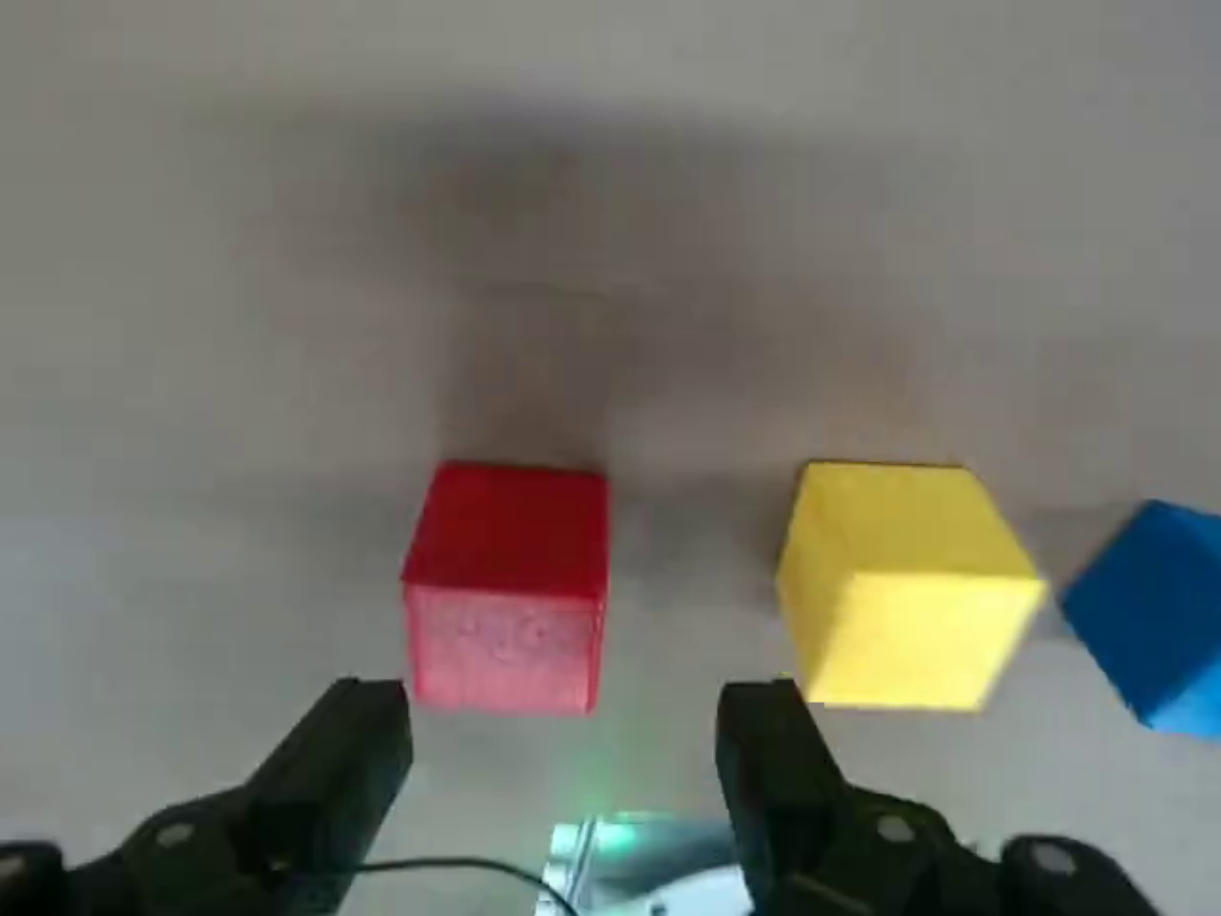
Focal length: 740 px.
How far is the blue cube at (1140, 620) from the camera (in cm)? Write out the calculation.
True size: about 6.4 cm
Opposite edges: (1140, 506), (1140, 722)
Size in the image = 722 - 506 = 216 px
Distance = focal length * true size / size in the image = 740 * 6.4 / 216 = 21.9 cm
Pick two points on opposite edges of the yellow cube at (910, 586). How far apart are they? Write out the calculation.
True size: about 6.6 cm
Opposite edges: (906, 707), (915, 467)
Size in the image = sqrt((915 - 906)^2 + (707 - 467)^2) = 240 px
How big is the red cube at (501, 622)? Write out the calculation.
True size: about 6.5 cm
Opposite edges: (494, 711), (514, 467)
Size in the image = sqrt((514 - 494)^2 + (711 - 467)^2) = 245 px
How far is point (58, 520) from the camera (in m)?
0.219
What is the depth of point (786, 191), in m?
0.170
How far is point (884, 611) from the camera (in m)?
0.177
